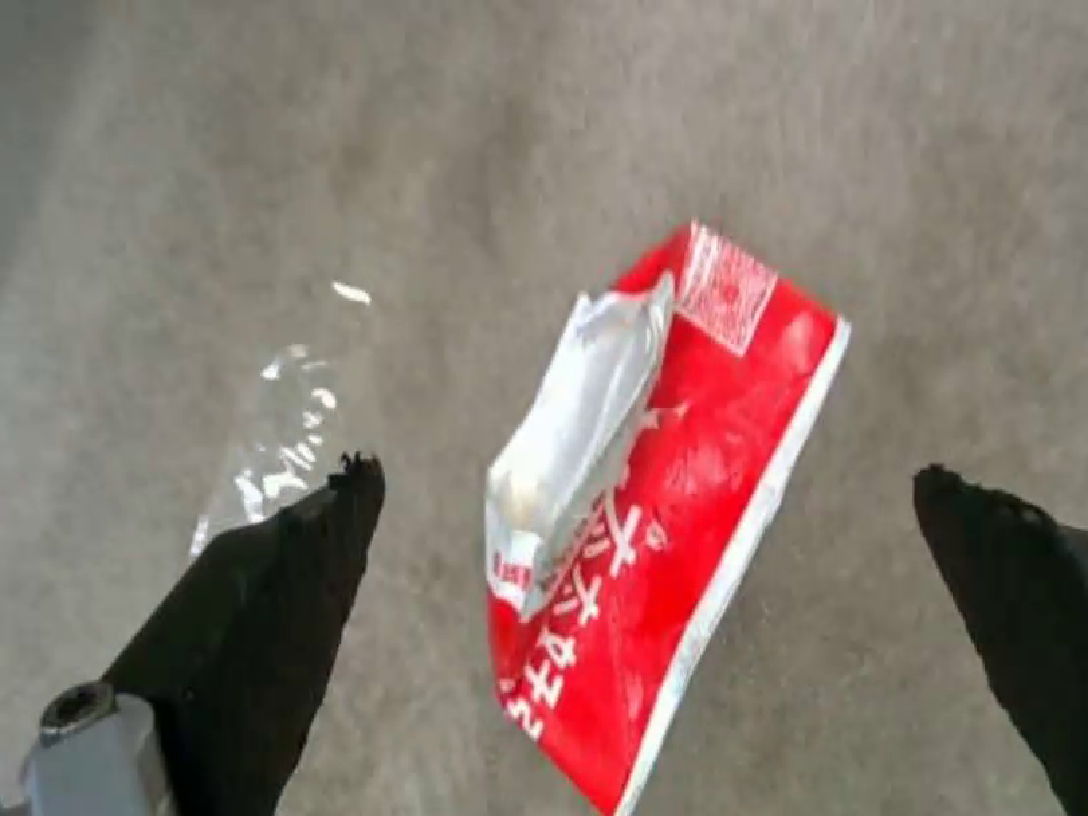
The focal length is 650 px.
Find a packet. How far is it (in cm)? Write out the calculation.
Pixel: (652, 537)
Endpoints: (498, 456), (744, 574)
Apparent size = √((744 − 498)² + (574 − 456)²) = 273 px
Physical size ≈ 9.8 cm
Depth = focal length × physical size ÷ apparent size = 650 × 9.8 ÷ 273 = 23.3 cm
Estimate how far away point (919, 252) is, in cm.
24.4
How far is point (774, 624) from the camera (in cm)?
24.4
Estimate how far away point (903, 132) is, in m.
0.248
